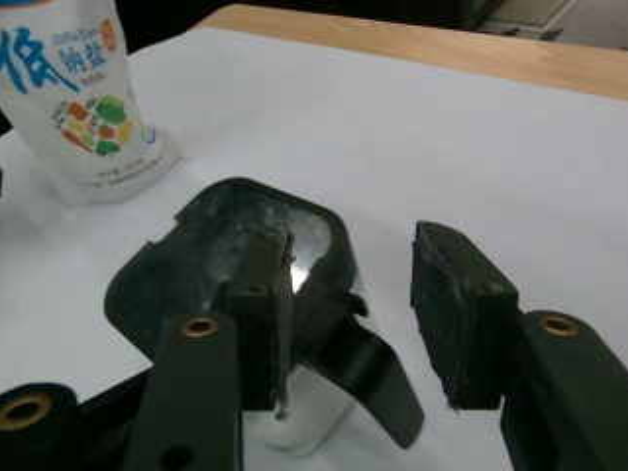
Between the surface at x=524, y=193 and the surface at x=307, y=26, the one lying at greater depth is the surface at x=307, y=26.
The surface at x=183, y=277 lies at roughly fifteen centimetres from the camera.
The distance from the camera to the surface at x=422, y=387 is nineteen centimetres.
From the viewpoint of this photo, the surface at x=46, y=38 is twenty-six centimetres away.
Along the camera's viewing axis, the surface at x=205, y=48 is forty-eight centimetres out.
The surface at x=550, y=69 has a depth from the camera of thirty-three centimetres.
Measured point to point, the surface at x=524, y=193 and the surface at x=46, y=38 are thirty centimetres apart.
